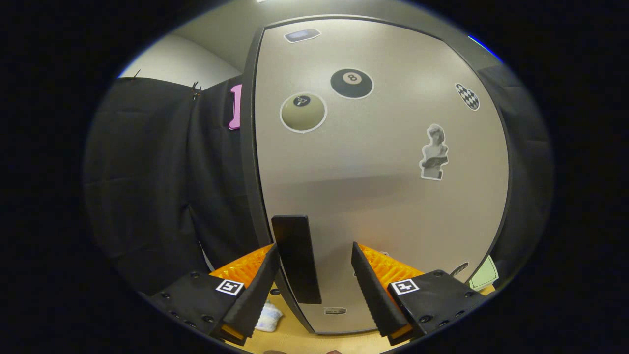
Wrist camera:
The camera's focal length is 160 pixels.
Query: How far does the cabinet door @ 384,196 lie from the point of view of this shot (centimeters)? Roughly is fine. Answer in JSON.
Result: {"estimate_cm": 14}
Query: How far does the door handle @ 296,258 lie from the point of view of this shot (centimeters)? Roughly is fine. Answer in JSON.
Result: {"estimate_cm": 15}
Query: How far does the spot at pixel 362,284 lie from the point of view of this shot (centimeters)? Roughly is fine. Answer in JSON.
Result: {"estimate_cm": 9}
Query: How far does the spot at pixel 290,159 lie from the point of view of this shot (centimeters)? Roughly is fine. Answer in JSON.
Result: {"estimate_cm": 15}
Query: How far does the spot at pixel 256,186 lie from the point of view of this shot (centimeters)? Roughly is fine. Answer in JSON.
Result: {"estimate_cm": 15}
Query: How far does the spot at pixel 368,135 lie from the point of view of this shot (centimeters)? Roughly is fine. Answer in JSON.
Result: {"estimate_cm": 14}
